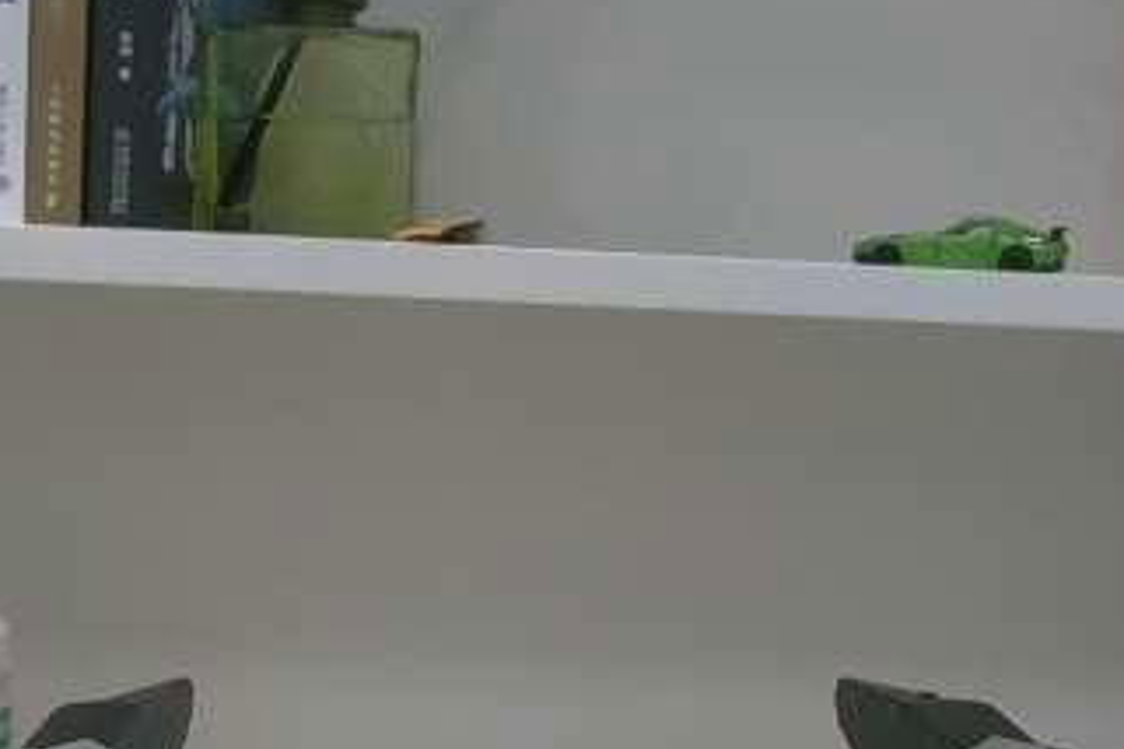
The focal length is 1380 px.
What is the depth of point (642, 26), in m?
0.684
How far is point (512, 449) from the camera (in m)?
0.698
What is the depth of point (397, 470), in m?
0.696
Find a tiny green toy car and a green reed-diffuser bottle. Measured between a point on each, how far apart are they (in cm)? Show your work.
Tiny green toy car: pixel (1020, 239), depth ≈ 54.0 cm
Green reed-diffuser bottle: pixel (306, 127), depth ≈ 55.9 cm
Offset across the image ≈ 28.6 cm
Depth offset = 55.9 - 54.0 = 1.9 cm
Straight-line distance = √(offset across the image² + depth offset²) = √(28.6² + 1.9²) = 28.7 cm
